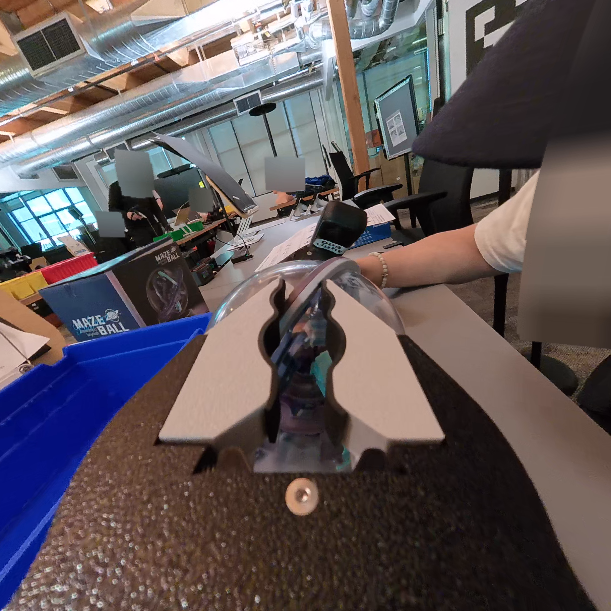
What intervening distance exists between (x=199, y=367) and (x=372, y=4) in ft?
16.57

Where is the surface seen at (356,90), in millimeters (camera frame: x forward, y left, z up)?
(3353, -620, 2609)

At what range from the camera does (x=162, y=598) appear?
3.8 centimetres

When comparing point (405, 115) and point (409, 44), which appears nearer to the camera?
point (405, 115)

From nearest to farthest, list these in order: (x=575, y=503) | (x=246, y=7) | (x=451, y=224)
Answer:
(x=575, y=503)
(x=451, y=224)
(x=246, y=7)

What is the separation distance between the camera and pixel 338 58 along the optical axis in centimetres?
323.4

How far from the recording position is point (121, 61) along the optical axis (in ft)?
10.05

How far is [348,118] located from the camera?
11.420 ft

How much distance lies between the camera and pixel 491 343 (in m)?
0.28

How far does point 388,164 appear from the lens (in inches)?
194.69

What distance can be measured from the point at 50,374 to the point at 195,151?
1.29 meters

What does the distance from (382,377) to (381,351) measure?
12 mm

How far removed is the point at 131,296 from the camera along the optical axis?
17.19 inches

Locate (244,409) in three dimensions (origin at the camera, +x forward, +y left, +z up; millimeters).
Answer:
(69, 16, -27)

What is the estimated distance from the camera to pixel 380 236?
0.76 metres

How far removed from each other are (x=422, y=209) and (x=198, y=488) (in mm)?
1070

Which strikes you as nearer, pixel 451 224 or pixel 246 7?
pixel 451 224
